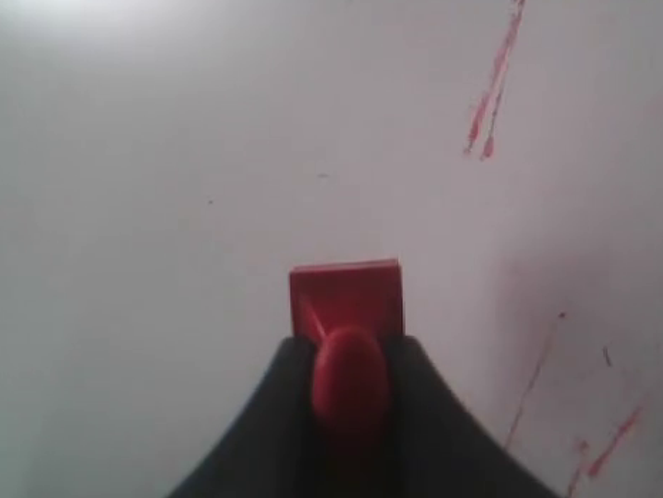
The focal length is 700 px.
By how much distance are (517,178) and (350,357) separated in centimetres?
6.5

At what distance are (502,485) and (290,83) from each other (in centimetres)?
13.2

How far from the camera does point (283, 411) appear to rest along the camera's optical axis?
9.1cm

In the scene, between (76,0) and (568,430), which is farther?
(76,0)

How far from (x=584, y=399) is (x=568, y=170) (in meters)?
0.045

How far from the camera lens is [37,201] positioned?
0.885 feet

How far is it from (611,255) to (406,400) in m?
0.063

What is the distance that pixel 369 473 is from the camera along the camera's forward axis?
0.102 m

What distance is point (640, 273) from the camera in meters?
0.132

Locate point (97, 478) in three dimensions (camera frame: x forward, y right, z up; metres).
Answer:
(0.249, -0.081, -0.080)

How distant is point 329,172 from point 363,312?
0.068m

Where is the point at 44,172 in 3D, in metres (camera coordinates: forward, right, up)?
(0.265, -0.108, 0.029)

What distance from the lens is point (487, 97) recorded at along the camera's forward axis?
15.0 cm

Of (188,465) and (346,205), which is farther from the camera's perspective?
(188,465)

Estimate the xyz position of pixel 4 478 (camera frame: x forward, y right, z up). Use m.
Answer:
(0.293, -0.133, -0.093)

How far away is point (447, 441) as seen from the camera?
0.276 ft

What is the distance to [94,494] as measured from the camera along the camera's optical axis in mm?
250

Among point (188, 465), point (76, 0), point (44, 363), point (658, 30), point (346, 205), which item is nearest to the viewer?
point (658, 30)

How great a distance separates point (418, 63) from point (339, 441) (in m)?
0.094

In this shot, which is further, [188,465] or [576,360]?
[188,465]

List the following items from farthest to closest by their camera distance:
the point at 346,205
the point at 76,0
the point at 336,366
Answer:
the point at 76,0 → the point at 346,205 → the point at 336,366

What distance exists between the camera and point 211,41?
20.4 centimetres

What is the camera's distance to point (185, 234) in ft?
0.703
